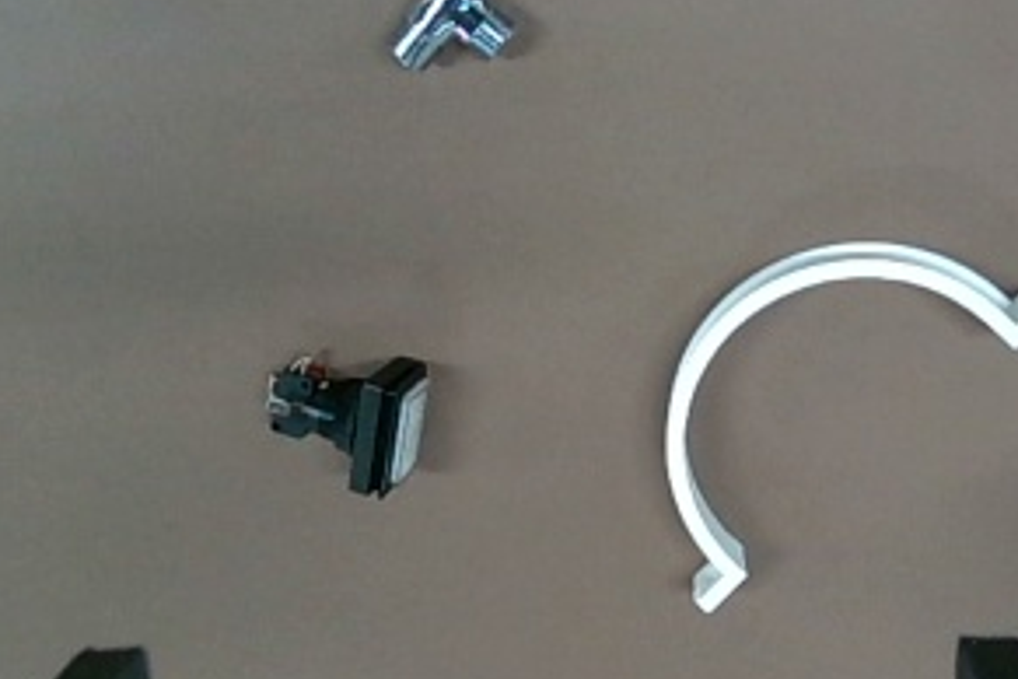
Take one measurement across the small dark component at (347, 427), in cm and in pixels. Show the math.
True size ≈ 6.3 cm
Opposite edges: (274, 427), (421, 427)
Size in the image = 421 - 274 = 147 px
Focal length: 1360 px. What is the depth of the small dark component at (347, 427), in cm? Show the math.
Depth = focal length · true size / size in the image = 1360 · 6.3 / 147 = 58.3 cm
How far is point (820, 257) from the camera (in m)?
0.55
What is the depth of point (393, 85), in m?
0.55
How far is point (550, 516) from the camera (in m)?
0.59
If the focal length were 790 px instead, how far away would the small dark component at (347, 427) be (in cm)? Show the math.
Depth = focal length · true size / size in the image = 790 · 6.3 / 147 = 33.9 cm
